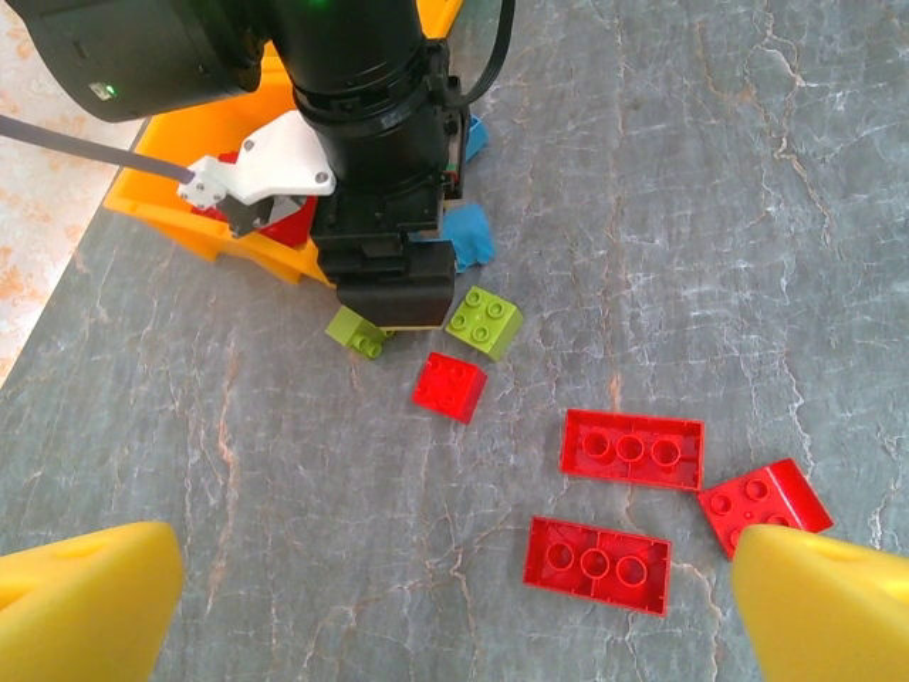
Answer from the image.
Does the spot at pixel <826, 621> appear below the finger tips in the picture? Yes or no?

Yes.

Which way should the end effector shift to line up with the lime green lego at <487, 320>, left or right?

The lime green lego at <487, 320>? right.

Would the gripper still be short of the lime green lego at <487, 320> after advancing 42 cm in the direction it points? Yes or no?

no

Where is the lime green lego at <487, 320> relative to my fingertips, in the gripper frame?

It's 1.8 cm to the right, 5.6 cm down and 22.4 cm forward.

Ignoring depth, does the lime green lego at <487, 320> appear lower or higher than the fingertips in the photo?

The lime green lego at <487, 320> is higher in the photo.

